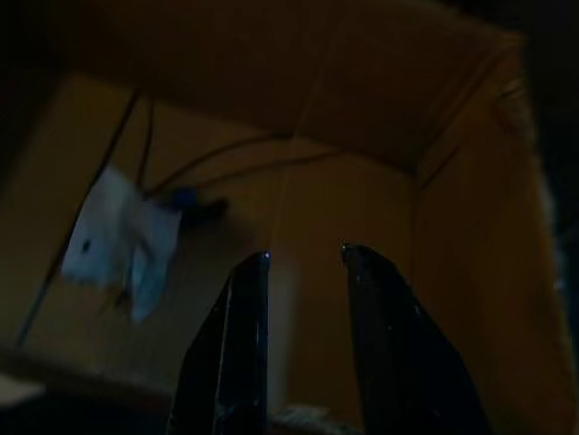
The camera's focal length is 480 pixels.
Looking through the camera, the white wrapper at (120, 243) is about 38 cm away.
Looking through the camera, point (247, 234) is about 43 cm away.
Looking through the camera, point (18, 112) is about 43 cm away.
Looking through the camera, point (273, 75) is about 43 cm away.
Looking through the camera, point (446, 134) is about 44 cm away.
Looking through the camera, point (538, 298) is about 27 cm away.
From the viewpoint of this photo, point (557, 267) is 27 cm away.
